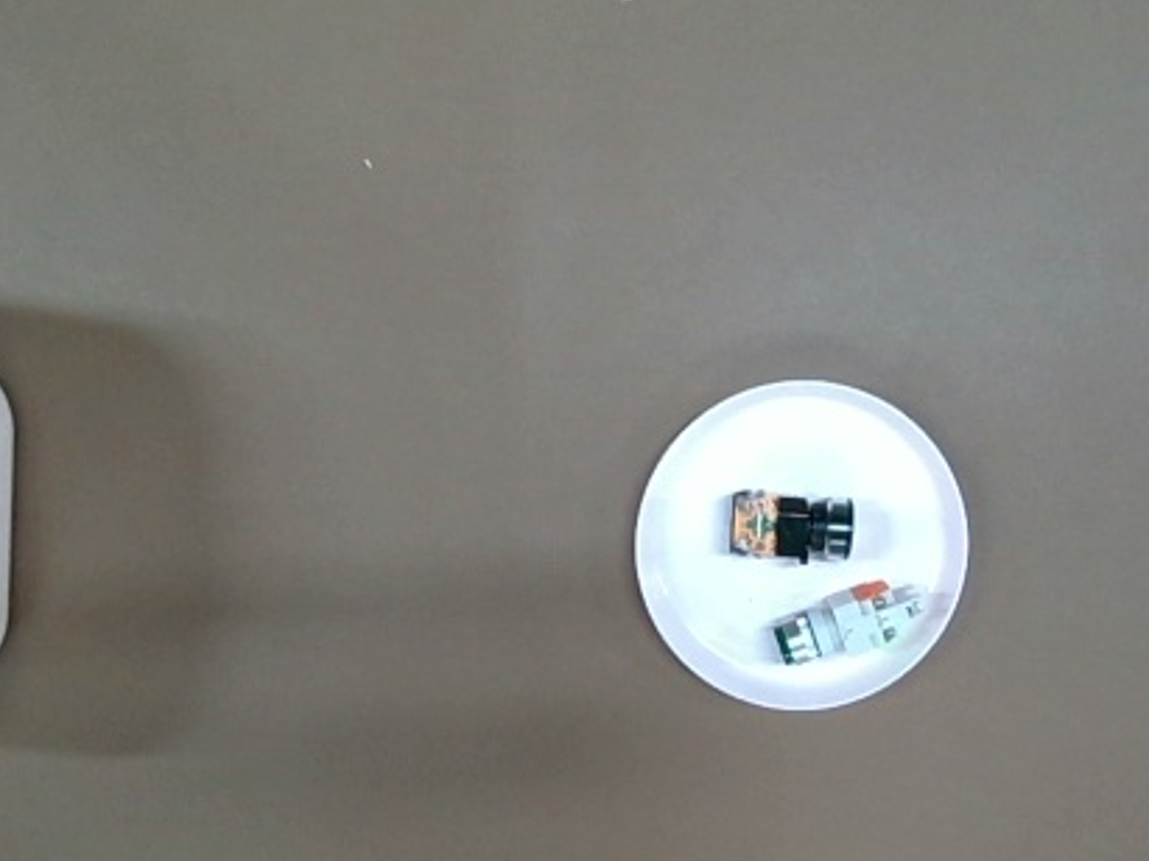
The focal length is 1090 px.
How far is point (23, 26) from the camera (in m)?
0.59
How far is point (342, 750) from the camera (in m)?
0.64
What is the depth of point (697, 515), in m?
0.61
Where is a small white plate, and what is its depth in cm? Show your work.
Location: (812, 440)
Edges: (636, 545), (965, 545)
Span in pixels = 965 - 636 = 329 px
Real span ~ 18.6 cm
Distance = focal length * real span / span in pixels = 1090 * 18.6 / 329 = 61.6 cm
